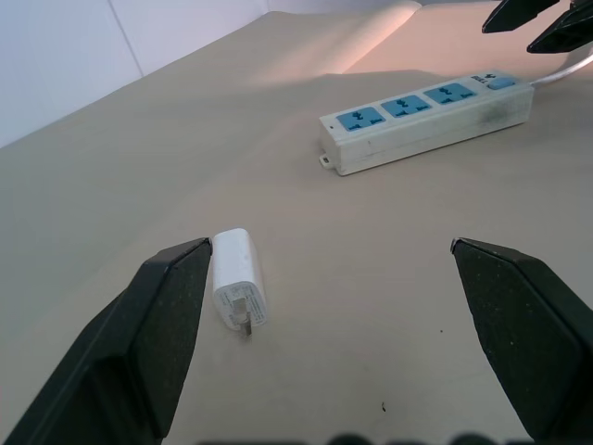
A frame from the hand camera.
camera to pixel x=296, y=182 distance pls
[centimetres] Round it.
Around 33 centimetres.

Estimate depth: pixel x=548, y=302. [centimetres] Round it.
7 centimetres.

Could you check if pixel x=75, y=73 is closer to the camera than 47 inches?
yes

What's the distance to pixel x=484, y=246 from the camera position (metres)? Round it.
The depth is 0.09 metres.

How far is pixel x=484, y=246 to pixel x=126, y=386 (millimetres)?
Around 84 millimetres.

